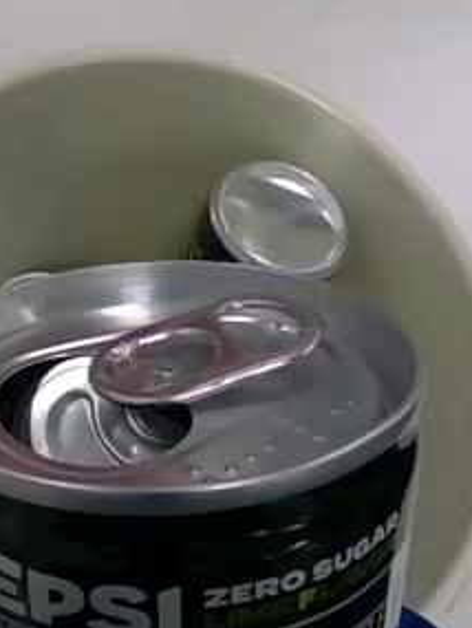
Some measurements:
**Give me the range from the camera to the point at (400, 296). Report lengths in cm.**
31.6 cm.

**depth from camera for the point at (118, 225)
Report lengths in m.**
0.346 m.

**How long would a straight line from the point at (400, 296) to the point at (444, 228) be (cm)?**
3.2 cm.

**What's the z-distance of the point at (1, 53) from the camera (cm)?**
55.1 cm.

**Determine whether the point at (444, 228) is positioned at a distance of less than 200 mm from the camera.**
No.

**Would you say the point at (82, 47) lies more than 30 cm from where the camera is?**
Yes.

